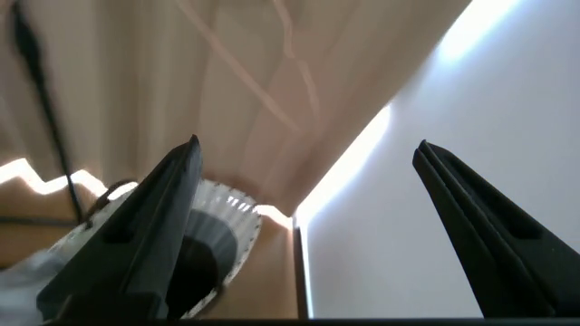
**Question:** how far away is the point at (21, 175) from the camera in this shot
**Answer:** Its depth is about 0.996 metres.

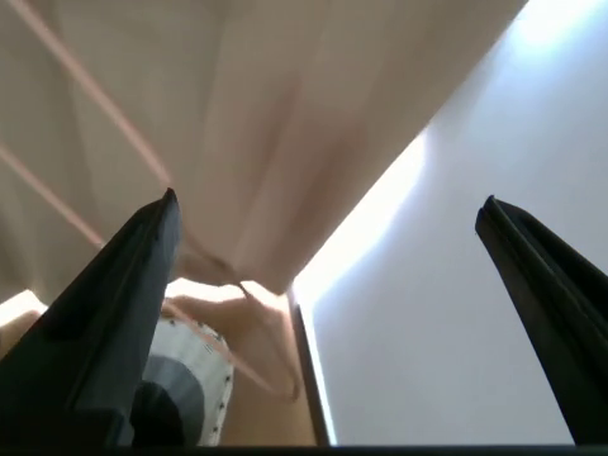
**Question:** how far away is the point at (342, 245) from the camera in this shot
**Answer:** Its depth is about 0.962 metres.

